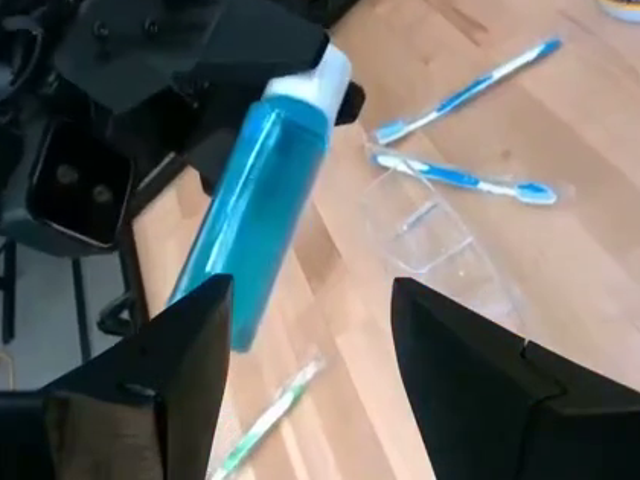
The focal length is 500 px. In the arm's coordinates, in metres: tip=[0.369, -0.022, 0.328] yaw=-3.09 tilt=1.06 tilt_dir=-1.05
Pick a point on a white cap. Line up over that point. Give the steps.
White cap: at (316, 86)
Where the gripper would land: (593, 434)
Error right in the image ~ 0.007 m, after correcting for the viewing angle (in raw pixels, the point is left of the landing spot)
Error up in the image ~ 0.060 m
Image right, in the arm's axes = (cos(yaw), sin(yaw)) = (cos(-3.09), sin(-3.09)) = (-0.999, -0.052)
Image up, in the arm's axes = (-sin(yaw), cos(yaw)) = (0.052, -0.999)
Move = error right * image right + error up * image up = 0.007 * (-0.999, -0.052) + 0.060 * (0.052, -0.999) = (-0.004, -0.060) m
Goal = tip + move = (0.369, -0.022) + (-0.004, -0.060) = (0.365, -0.082) m
Distance to move = sqrt((-0.004)**2 + (-0.060)**2) = 0.060 m
Lined up already (within 0.02 m)? 0.060 >= 0.02, so no
